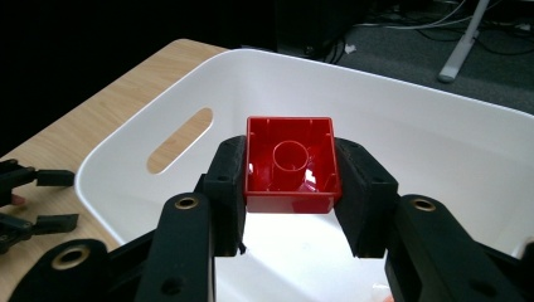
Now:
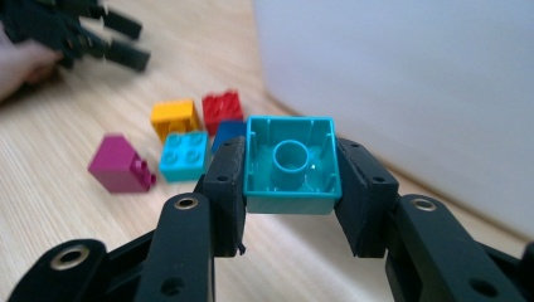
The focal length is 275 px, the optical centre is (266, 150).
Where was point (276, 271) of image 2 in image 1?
out of view
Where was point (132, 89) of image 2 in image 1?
hidden
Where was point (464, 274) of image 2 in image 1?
on the gripper
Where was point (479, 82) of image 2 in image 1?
out of view
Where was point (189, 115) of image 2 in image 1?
out of view
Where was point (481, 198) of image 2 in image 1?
out of view
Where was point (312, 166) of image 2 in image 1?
moved
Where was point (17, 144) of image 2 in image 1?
out of view
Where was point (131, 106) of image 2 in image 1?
hidden
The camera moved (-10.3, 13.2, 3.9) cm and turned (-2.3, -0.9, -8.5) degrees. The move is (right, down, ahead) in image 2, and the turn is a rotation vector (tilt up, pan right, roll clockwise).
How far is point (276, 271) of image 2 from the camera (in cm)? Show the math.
Match in image 1: out of view, so can't triangulate
Depth by eye ≈ 15.8 cm
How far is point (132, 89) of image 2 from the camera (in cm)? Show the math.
Match in image 1: hidden, so can't triangulate
Depth by eye ≈ 28.1 cm
